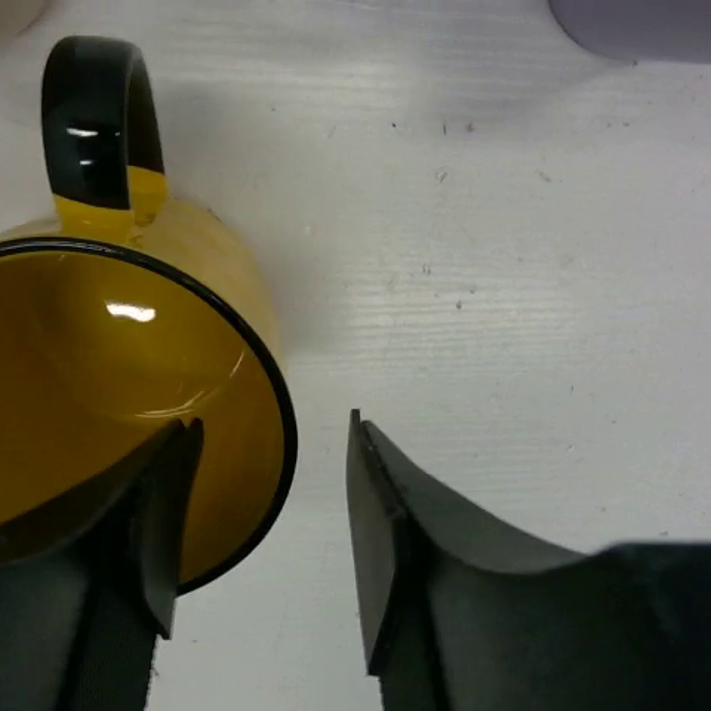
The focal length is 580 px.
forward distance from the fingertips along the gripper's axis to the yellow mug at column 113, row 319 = 52 millimeters
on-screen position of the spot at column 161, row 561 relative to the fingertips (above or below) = Below
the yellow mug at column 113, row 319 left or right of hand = Left
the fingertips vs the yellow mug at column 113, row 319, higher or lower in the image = Lower
